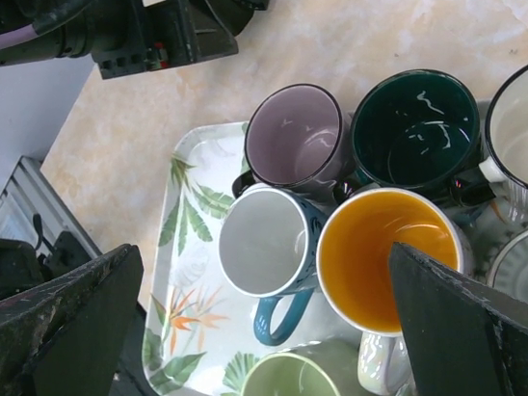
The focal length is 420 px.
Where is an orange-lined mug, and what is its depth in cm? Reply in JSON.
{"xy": [387, 216], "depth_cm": 27.0}
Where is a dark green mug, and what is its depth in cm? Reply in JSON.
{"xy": [415, 121], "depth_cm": 35.5}
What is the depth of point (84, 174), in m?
0.63
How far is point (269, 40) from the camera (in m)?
0.49
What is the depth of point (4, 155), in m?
0.71
